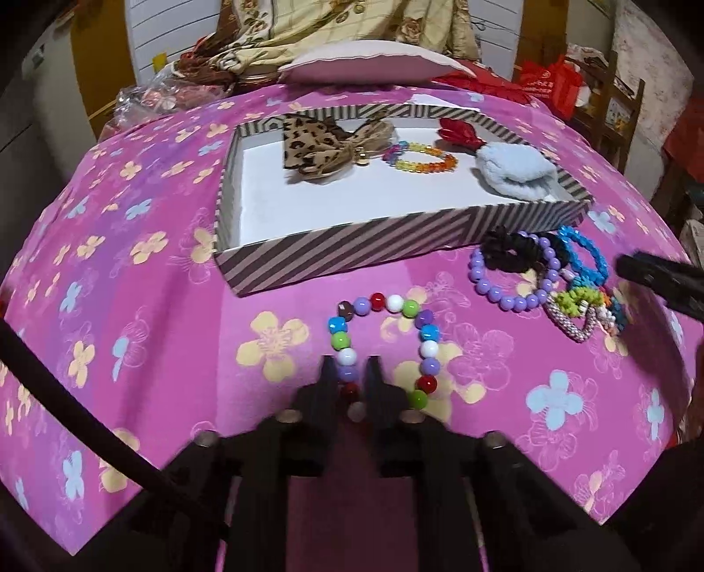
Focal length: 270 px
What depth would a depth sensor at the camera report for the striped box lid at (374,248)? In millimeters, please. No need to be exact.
~150 mm
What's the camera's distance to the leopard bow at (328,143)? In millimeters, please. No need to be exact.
~213 mm
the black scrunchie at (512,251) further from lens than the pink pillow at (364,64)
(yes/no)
No
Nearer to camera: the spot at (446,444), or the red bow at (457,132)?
The spot at (446,444)
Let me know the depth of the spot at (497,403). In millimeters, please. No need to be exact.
~114 mm
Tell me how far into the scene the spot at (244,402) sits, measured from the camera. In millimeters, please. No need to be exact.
~116 mm
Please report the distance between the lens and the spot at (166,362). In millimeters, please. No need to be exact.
~123 mm
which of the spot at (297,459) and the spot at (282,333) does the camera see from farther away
The spot at (282,333)
